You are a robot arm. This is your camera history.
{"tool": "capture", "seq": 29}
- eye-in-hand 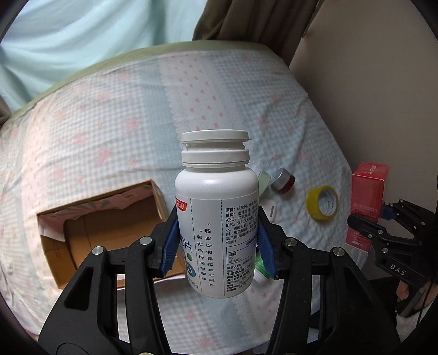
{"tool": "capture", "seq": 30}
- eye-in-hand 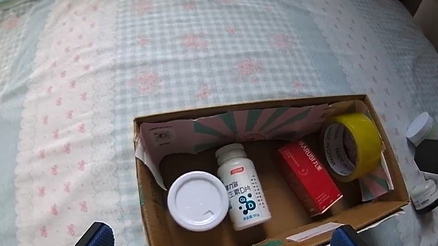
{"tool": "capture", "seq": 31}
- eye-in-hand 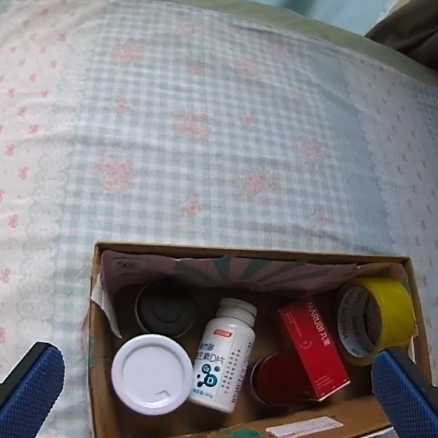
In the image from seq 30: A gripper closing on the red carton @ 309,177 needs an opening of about 57 millimetres.
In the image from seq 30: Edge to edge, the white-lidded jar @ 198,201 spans 69 millimetres.
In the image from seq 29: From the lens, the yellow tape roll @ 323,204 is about 417 millimetres away.
